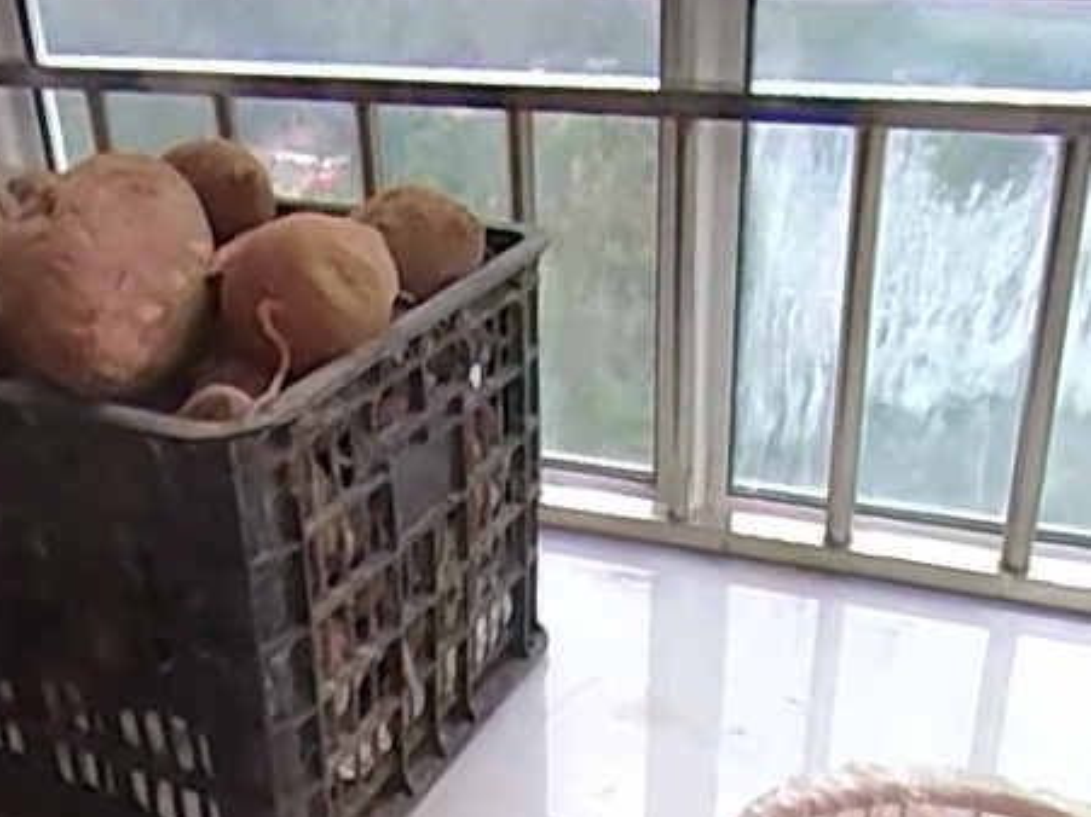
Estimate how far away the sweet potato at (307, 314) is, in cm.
67.1
